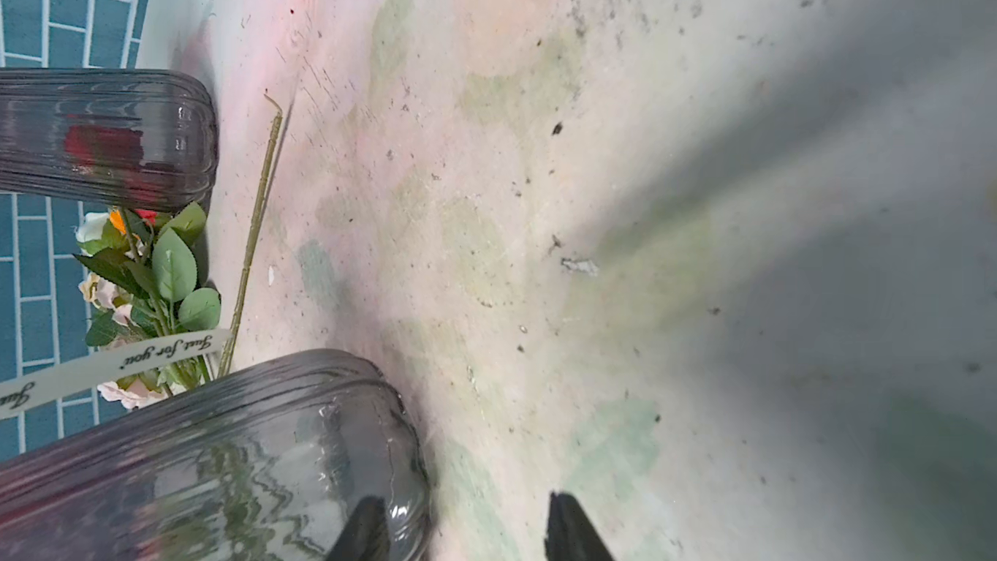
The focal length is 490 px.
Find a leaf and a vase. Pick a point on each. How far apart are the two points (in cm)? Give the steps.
Leaf: pixel (177, 270), depth ≈ 39.5 cm
Vase: pixel (79, 134), depth ≈ 33.5 cm
Difference in the image plane ≈ 9.7 cm
Depth difference = 39.5 - 33.5 = 6.0 cm
Total distance = sqrt(difference in the image plane^2 + depth difference^2) = sqrt(9.7^2 + 6.0^2) = 11.4 cm
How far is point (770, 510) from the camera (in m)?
0.104
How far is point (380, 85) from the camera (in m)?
0.212
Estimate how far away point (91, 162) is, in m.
0.343
